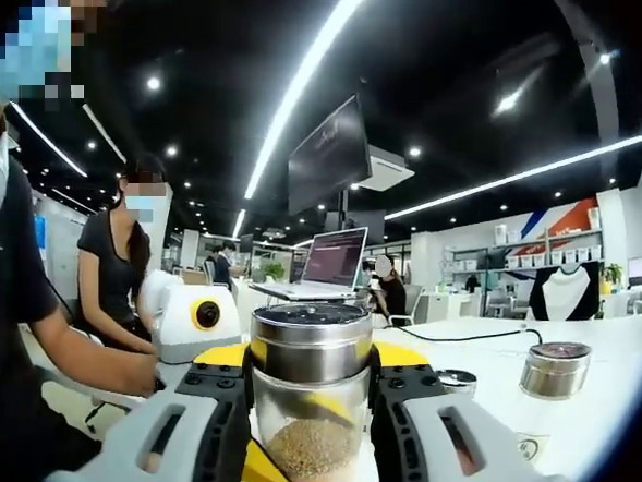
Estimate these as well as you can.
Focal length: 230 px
What's the depth to the spot at pixel [371, 62]?

Roughly 1.89m from the viewpoint.

For the spot at pixel [389, 292] and the spot at pixel [203, 125], which is farther from the camera?

My answer is the spot at pixel [203, 125].

distance from camera to the spot at pixel [486, 164]?

That's 3.11m.

The spot at pixel [482, 163] or the spot at pixel [416, 301], farther from camera?

The spot at pixel [482, 163] is deeper.

Estimate how far from the lens the spot at pixel [212, 276] is.

Roughly 3.49m.

